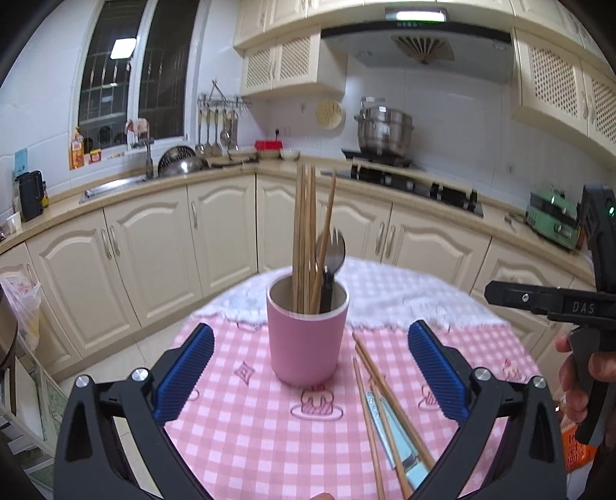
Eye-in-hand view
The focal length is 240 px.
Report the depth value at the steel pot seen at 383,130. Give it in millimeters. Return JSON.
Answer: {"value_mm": 948}
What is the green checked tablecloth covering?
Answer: The checked tablecloth is pink and white, not green, and it covers the table.
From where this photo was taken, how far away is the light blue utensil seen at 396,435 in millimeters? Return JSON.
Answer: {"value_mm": 180}
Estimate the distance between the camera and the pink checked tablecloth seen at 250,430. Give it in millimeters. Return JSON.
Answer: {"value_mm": 184}
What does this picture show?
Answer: A kitchen with cream cabinets, where a gripper faces a table holding a cup of chopsticks and utensils, with more chopsticks lying beside it.
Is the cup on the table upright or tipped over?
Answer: Upright
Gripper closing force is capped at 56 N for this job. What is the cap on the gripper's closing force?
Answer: 56 N
